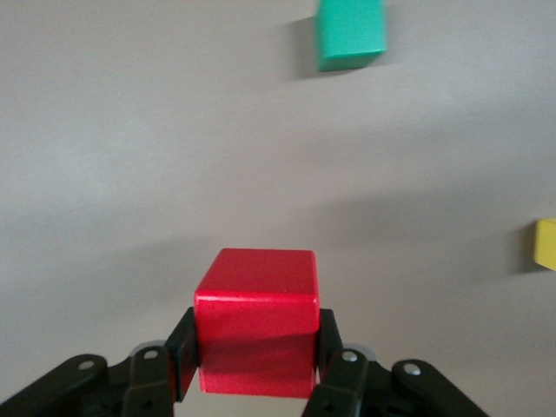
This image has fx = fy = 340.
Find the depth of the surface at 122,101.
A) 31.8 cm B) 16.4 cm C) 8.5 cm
A

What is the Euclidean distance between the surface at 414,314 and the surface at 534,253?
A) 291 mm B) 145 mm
B

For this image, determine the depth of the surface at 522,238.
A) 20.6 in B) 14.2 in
B

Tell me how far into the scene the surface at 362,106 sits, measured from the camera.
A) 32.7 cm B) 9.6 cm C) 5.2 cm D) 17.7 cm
A

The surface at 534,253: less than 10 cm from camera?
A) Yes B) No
B

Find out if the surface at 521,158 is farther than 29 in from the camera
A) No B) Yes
A

